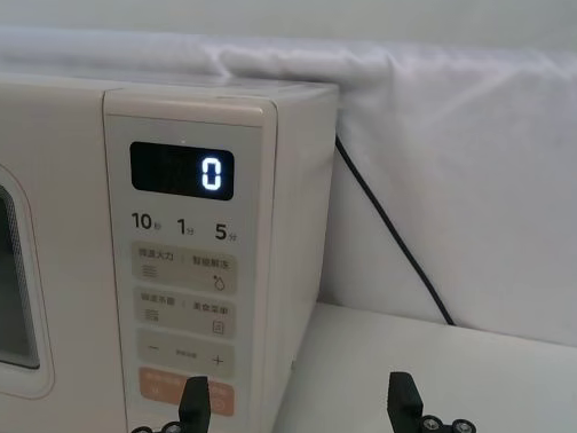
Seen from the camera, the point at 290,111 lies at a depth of 234 mm.
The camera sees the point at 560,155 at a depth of 438 mm.
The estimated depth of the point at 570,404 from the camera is 403 mm.
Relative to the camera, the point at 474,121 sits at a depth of 449 mm.
